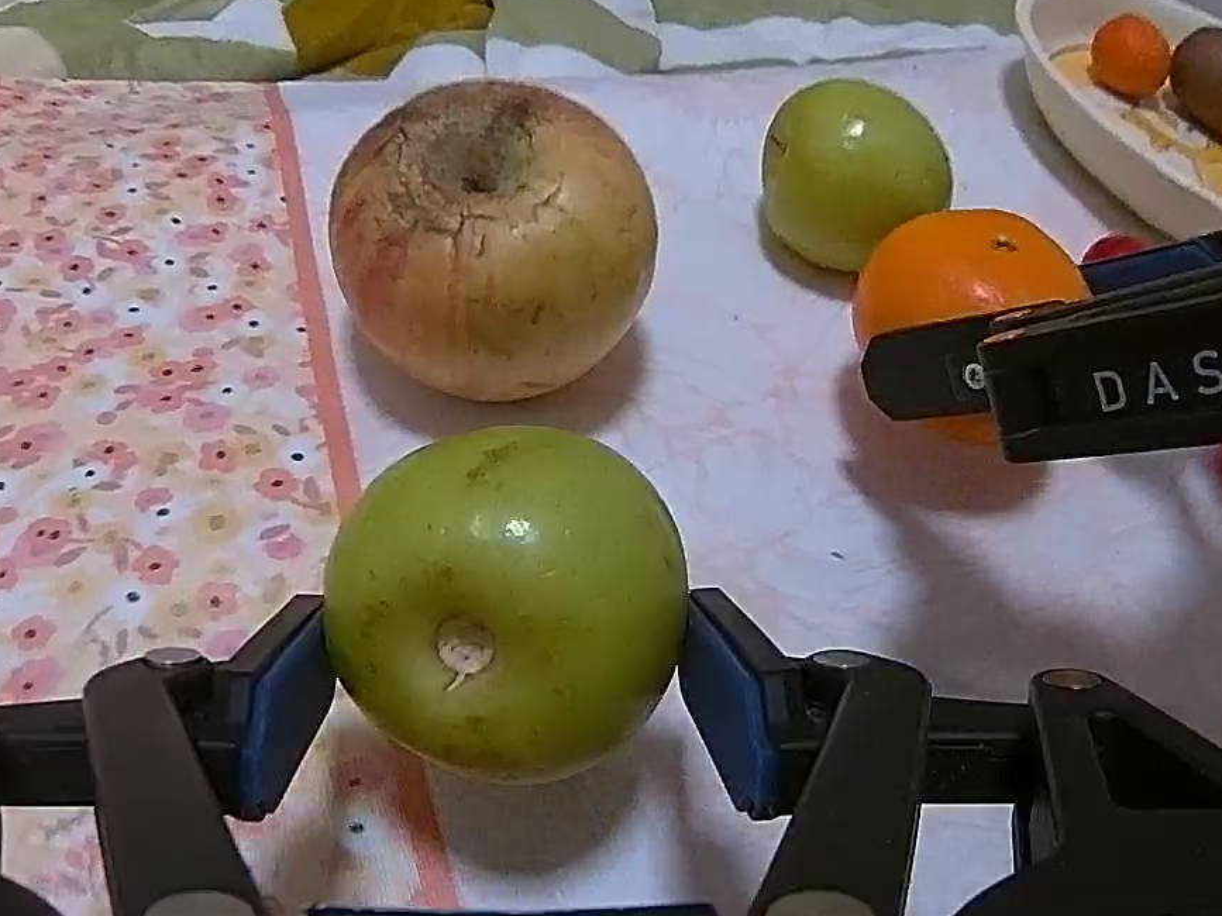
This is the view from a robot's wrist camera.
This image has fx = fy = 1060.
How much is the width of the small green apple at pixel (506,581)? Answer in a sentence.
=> The span of the small green apple at pixel (506,581) from edge to edge is 4.8 centimeters.
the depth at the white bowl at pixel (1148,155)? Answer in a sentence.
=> The camera is separated from the white bowl at pixel (1148,155) by 29.2 centimeters.
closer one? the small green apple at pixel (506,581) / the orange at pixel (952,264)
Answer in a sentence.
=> The small green apple at pixel (506,581) and the orange at pixel (952,264) differ in depth, and the closer of them is the small green apple.
